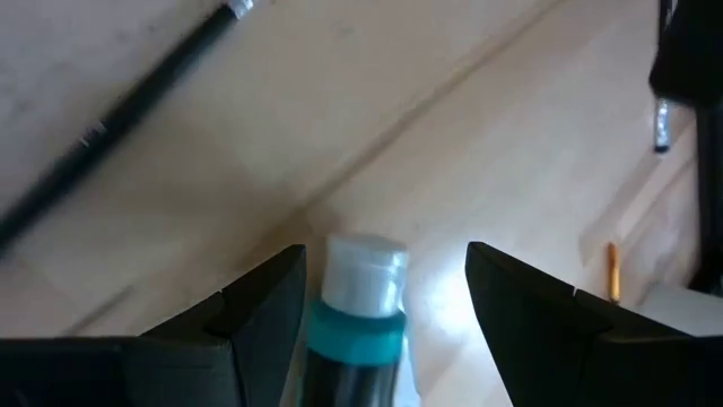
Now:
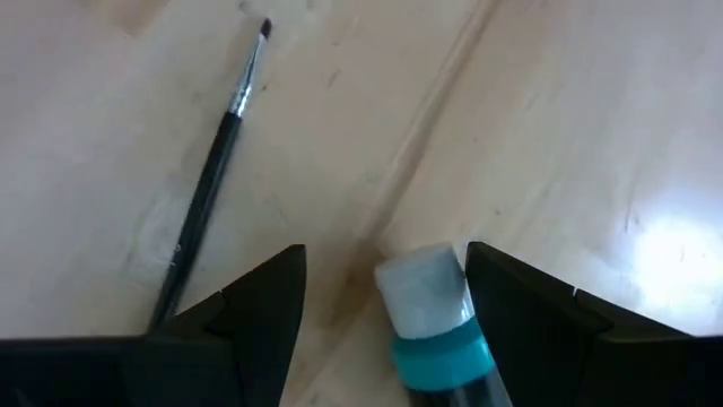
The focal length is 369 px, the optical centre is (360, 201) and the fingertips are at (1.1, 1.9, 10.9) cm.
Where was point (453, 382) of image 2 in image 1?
[350, 360]
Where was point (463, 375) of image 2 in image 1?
[361, 358]
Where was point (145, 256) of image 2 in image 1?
[53, 109]
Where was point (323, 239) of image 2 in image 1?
[263, 190]
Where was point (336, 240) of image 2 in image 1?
[275, 196]
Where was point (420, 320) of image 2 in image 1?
[350, 298]
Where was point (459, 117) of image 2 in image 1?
[429, 129]
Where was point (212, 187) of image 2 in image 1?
[167, 80]
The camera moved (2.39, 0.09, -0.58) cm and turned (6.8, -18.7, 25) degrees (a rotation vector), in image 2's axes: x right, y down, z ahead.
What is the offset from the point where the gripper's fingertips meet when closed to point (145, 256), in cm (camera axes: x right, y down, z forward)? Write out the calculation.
Same point in image 1: (53, 109)
Lens distortion: small
Corrected for the turn = (53, 109) rotated by (-6.8, 18.7, -25) degrees = (217, 255)
Parallax in x = 217 - 145 = 72 px
Pixels from centre = 217 - 360 = -143 px
Depth = (focal length * move right - pixels from centre * move ahead) / parallax = (369 * 2.39 - (-143) * (-0.58)) / 72 = (881.91 - 82.94) / 72 = 798.97 / 72 = 11.1 cm
Right of the camera = (x - centre x) * depth / focal length = (145 - 360) * 11.1 / 369 = -6.5 cm
Down from the camera = (y - centre y) * depth / focal length = (256 - 201) * 11.1 / 369 = 1.7 cm
From the fingertips = (right, down, depth) - fingertips = (-6.5, 1.7, 11.1) - (1.1, 1.9, 10.9) = (-7.6, -0.2, 0.2) cm
Is that point where the fingertips would close? no
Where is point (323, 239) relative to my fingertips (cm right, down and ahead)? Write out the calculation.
Same point in image 1: (263, 190)
Lens distortion: small
Corrected for the turn = (263, 190) rotated by (-6.8, 18.7, -25) degrees = (396, 248)
Parallax in x = 396 - 323 = 73 px
Pixels from centre = 396 - 360 = 36 px
Depth = (focal length * move right - pixels from centre * move ahead) / parallax = (369 * 2.39 - 36 * (-0.58)) / 73 = (881.91 - (-20.88)) / 73 = 902.79 / 73 = 12.4 cm
Right of the camera = (x - centre x) * depth / focal length = (323 - 360) * 12.4 / 369 = -1.2 cm
Down from the camera = (y - centre y) * depth / focal length = (239 - 201) * 12.4 / 369 = 1.3 cm
From the fingertips = (right, down, depth) - fingertips = (-1.2, 1.3, 12.4) - (1.1, 1.9, 10.9) = (-2.3, -0.6, 1.5) cm
Is that point where the fingertips would close? no
